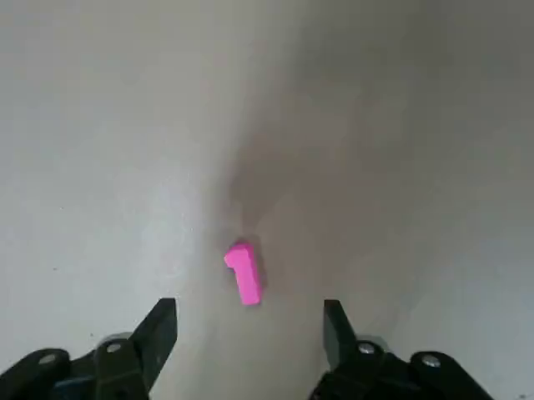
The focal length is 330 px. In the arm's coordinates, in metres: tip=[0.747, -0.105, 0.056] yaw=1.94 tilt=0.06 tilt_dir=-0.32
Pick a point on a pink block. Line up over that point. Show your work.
Pink block: at (239, 258)
Going straight down, the gripper lands at: (260, 268)
Offset right in the picture ≈ -0.011 m
Offset up in the picture ≈ 0.010 m
Picture right, in the arm's axes = (cos(yaw), sin(yaw)) = (cos(1.94), sin(1.94)) = (-0.361, 0.933)
Picture up, in the arm's axes = (-sin(yaw), cos(yaw)) = (-0.933, -0.361)
Move = offset right × picture right + offset up × picture up = -0.011 × (-0.361, 0.933) + 0.010 × (-0.933, -0.361) = (-0.005, -0.014) m
Target = tip + move = (0.747, -0.105) + (-0.005, -0.014) = (0.742, -0.119) m
Length of the move = √((-0.005)² + (-0.014)²) = 0.015 m
Lined up before the move (within 0.02 m)? 0.015 < 0.02, so yes
